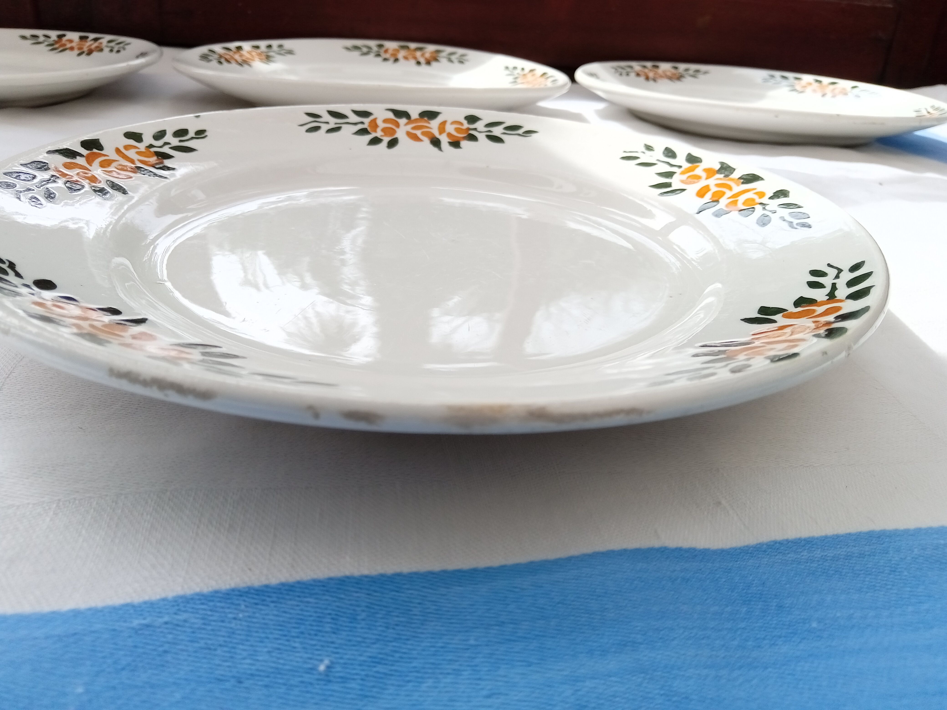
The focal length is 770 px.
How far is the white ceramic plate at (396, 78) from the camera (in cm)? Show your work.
Opposite edges: (174, 68), (568, 78)
True size ≈ 24.9 cm
Apparent size = sqrt((568 - 174)^2 + (78 - 68)^2) = 394 px
Distance = focal length * true size / apparent size = 770 * 24.9 / 394 = 48.7 cm
